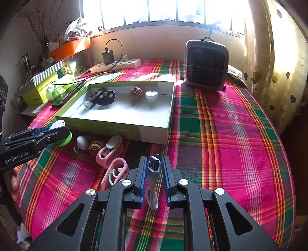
The walnut at (94, 148) appears at a camera distance of 0.152 m.
The distance separating the walnut at (94, 148) and the spot at pixel (136, 160) is roughly 0.062 m.
The camera is separated from the spot at pixel (218, 110) by 0.227 m.
